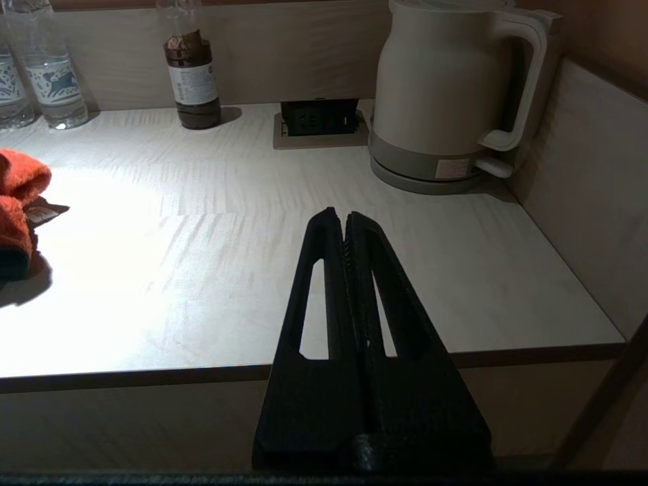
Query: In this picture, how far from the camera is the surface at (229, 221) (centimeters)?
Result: It's roughly 46.4 centimeters from the lens.
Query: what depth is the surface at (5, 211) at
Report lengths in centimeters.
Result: Somewhere near 38.6 centimeters.
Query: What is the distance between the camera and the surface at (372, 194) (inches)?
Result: 19.8 inches, roughly.
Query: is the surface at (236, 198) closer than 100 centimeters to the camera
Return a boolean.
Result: true
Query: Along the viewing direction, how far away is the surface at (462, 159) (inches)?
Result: 18.6 inches.
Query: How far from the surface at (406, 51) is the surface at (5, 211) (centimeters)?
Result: About 40.8 centimeters.
